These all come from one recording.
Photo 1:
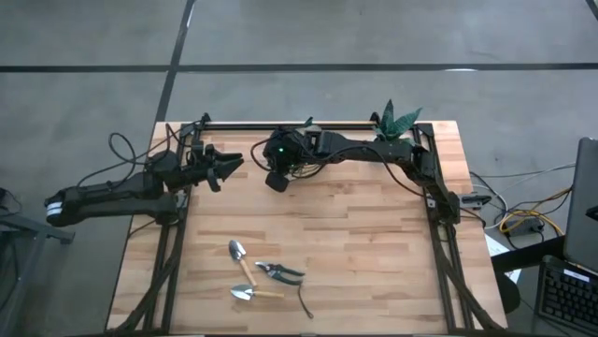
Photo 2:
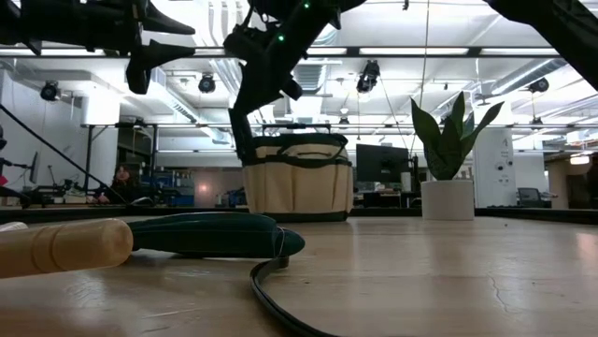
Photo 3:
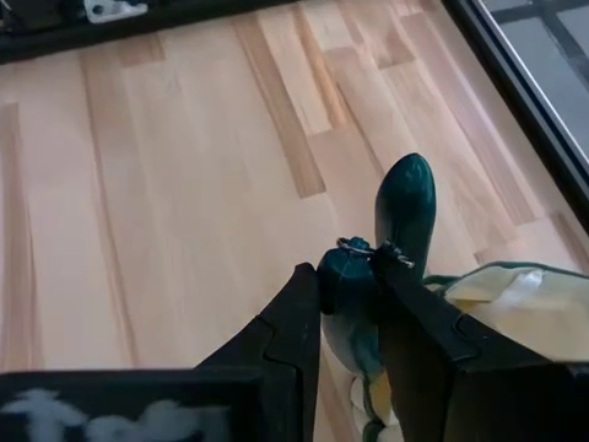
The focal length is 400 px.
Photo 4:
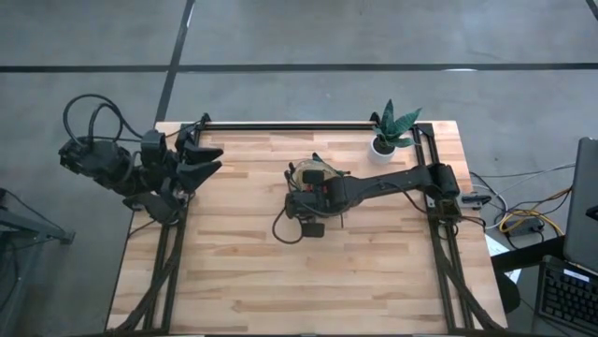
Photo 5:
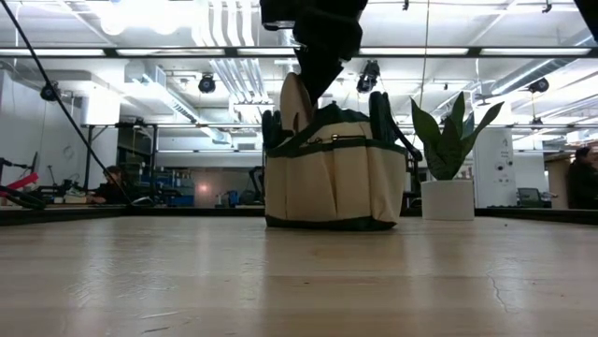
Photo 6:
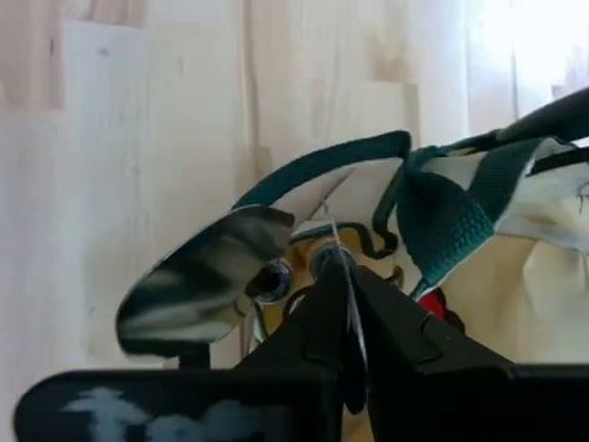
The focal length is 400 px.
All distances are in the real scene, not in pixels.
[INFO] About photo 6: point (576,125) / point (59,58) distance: 0.24 m.
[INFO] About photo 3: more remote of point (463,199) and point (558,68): Point (558,68).
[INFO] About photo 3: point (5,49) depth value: 0.35 m.
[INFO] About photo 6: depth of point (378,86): 0.27 m.
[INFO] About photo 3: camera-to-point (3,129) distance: 0.33 m.
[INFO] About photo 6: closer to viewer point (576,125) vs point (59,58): Point (576,125).
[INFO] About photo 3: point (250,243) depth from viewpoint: 0.30 m.
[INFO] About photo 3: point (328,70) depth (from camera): 0.36 m.
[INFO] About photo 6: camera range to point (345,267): 0.10 m.
